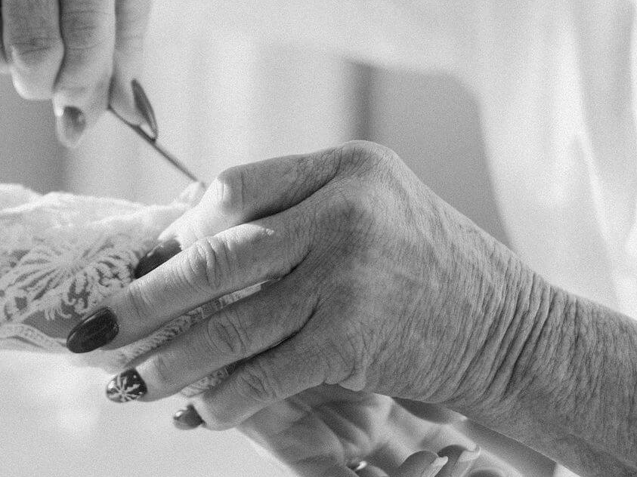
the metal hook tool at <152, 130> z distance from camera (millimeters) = 733
